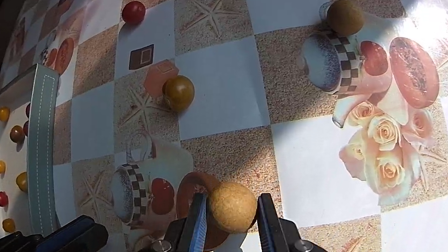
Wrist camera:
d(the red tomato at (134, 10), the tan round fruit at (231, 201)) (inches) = 7.1
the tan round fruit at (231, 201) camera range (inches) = 4.2
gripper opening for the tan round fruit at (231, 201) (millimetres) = 22
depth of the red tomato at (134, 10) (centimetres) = 17.5
